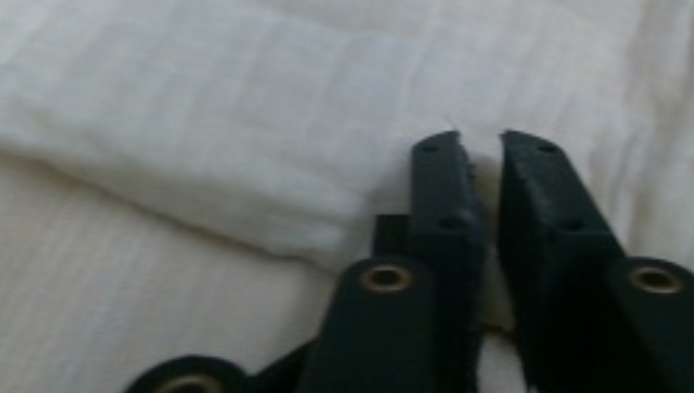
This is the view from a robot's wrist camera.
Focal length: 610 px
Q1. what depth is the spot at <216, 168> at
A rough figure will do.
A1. The depth is 5 inches.

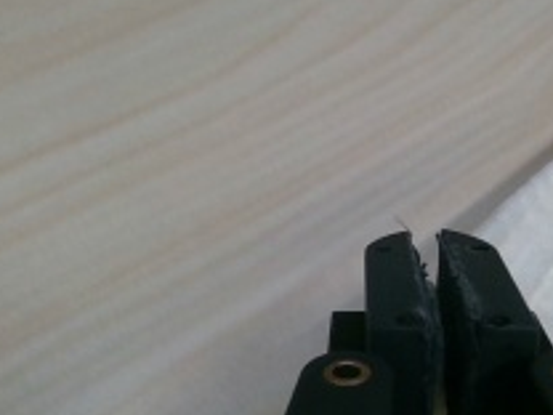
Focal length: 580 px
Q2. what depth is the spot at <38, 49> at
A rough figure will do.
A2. The depth is 8 inches.

